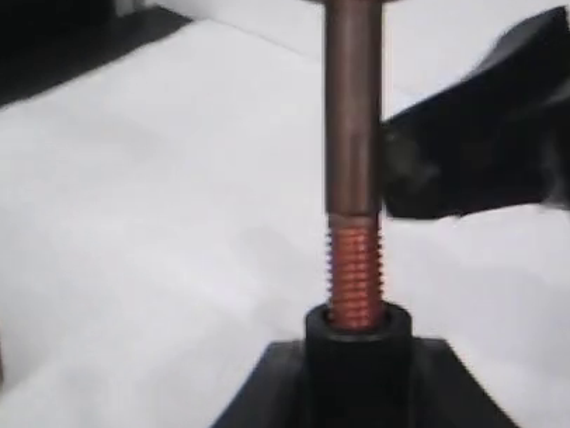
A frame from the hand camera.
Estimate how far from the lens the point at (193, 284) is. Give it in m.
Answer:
0.458
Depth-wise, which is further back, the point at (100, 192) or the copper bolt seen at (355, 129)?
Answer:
point at (100, 192)
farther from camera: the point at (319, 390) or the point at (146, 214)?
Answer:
point at (146, 214)
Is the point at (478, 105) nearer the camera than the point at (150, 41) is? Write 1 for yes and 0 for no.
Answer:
1
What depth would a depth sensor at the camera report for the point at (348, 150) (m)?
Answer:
0.103
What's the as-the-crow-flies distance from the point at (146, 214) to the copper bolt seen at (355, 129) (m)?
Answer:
0.417
